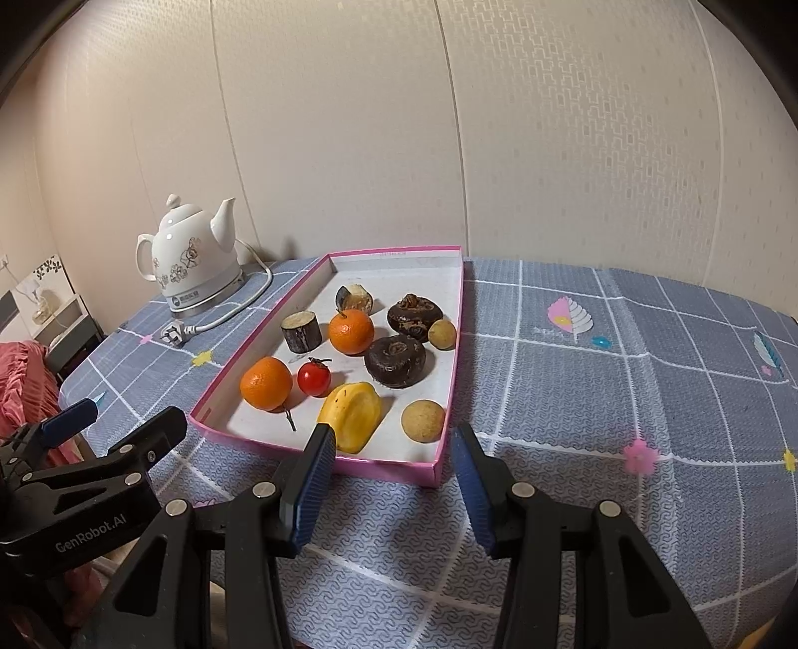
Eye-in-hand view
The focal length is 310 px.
Prompt: Assuming the tan round fruit at pixel (422, 418) stays put, should the shallow pink-rimmed tray at pixel (430, 271) be carried down or up in the picture to reach it?
1: up 2: down
Response: 2

Prompt: The location of the tan round fruit at pixel (422, 418): how do I move the grey cloth at pixel (392, 568) there, using the camera's left/right, up/down and forward/back?
1: right 1.8 centimetres, up 7.1 centimetres, forward 5.1 centimetres 2: right 1.8 centimetres, down 7.1 centimetres, forward 5.1 centimetres
Response: 1

Prompt: Taking the tan round fruit at pixel (422, 418) as the reference, is the shallow pink-rimmed tray at pixel (430, 271) farther or closer from the camera's point of view?
1: farther 2: closer
Response: 1

Prompt: To be at the small red tomato at pixel (314, 375), must the grey cloth at pixel (392, 568) go farther from the camera or closer to it?
1: farther 2: closer
Response: 1

Prompt: Considering only width, is the tan round fruit at pixel (422, 418) narrow enough to pass between fingers opened to 4.8 centimetres?
1: No 2: Yes
Response: 2

Prompt: To reach the small red tomato at pixel (314, 375) in this image, which way should the grey cloth at pixel (392, 568) go vertically?
1: down 2: up
Response: 2

